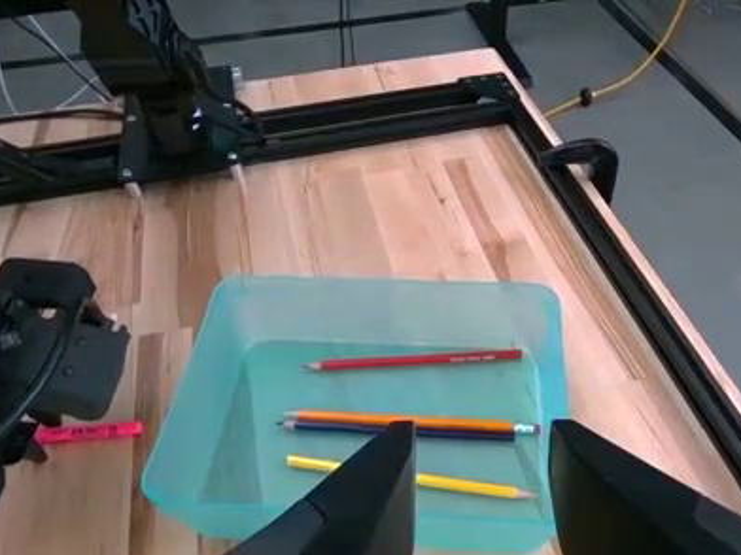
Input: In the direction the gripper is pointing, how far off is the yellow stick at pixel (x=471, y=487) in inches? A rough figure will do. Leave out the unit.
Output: 10
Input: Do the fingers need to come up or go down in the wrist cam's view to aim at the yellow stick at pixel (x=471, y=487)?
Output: down
